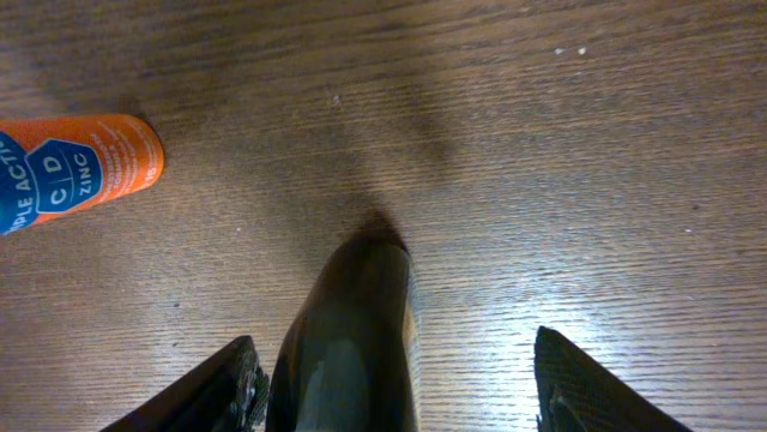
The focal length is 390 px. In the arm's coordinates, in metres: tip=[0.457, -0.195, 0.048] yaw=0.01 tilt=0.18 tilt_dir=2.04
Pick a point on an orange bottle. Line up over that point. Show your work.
Orange bottle: at (78, 161)
Spot straight below the gripper: (392, 265)
Offset right in the picture ~ -0.087 m
Offset up in the picture ~ 0.045 m
Picture right, in the arm's axes = (cos(yaw), sin(yaw)) = (cos(0.01), sin(0.01)) = (1.000, 0.010)
Picture up, in the arm's axes = (-sin(yaw), cos(yaw)) = (-0.010, 1.000)
Move = offset right * picture right + offset up * picture up = -0.087 * (1.000, 0.010) + 0.045 * (-0.010, 1.000) = (-0.087, 0.044) m
Target = tip + move = (0.457, -0.195) + (-0.087, 0.044) = (0.370, -0.151) m
Distance to move = sqrt((-0.087)**2 + 0.044**2) = 0.097 m
Already lined up (within 0.02 m)? 0.097 >= 0.02, so no
